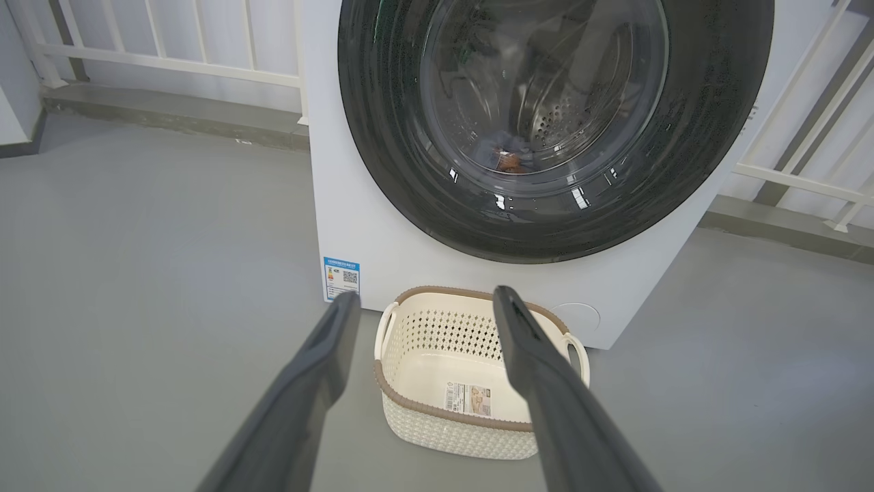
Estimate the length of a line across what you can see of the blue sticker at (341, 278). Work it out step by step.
Physical span ≈ 6.8 cm
Opposite edges: (324, 278), (360, 278)
Span in pixels = 360 - 324 = 36 px
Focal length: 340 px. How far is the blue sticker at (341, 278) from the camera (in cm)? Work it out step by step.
Distance from the camera = focal length × physical span / span in pixels = 340 × 6.8 / 36 = 64.2 cm
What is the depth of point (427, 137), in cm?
46.6
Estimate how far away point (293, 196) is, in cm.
99.2
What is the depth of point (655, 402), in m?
0.582
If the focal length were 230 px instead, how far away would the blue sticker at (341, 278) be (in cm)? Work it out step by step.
Distance from the camera = focal length × physical span / span in pixels = 230 × 6.8 / 36 = 43.4 cm
